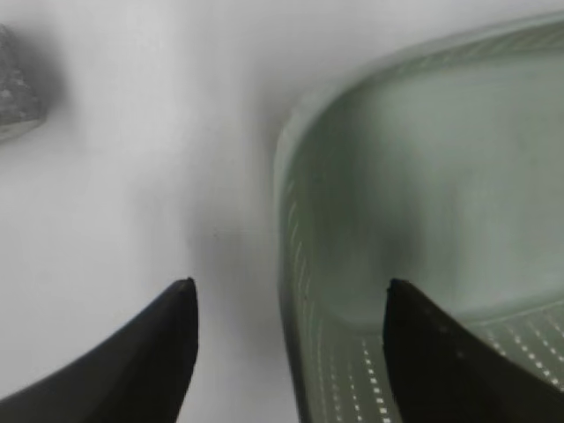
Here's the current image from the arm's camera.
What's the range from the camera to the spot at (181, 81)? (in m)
0.177 metres
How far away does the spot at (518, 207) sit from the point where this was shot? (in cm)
19.6 centimetres
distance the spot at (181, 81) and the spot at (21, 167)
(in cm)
7.5 centimetres
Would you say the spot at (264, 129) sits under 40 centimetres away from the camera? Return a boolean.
true
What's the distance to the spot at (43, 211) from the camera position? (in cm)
18.6 centimetres
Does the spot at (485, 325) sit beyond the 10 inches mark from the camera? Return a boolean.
false
